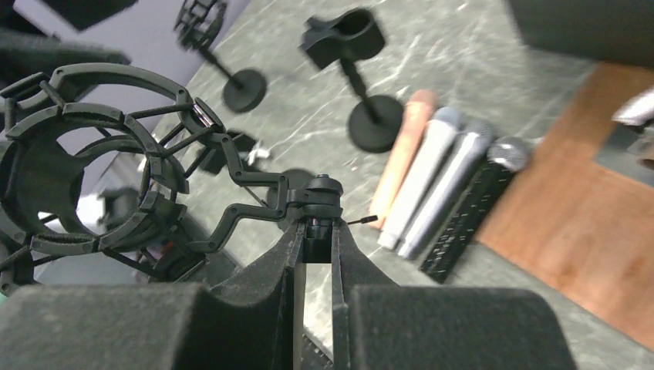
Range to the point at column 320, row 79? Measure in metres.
It's 0.676 m away.
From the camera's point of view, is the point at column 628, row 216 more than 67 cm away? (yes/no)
no
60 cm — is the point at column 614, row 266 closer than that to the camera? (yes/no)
yes
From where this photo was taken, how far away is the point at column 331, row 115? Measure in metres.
I'd say 0.636 m.
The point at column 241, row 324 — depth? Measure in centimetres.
Estimated at 4.7 cm.
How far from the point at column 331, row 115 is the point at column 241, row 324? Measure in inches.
~23.9 in
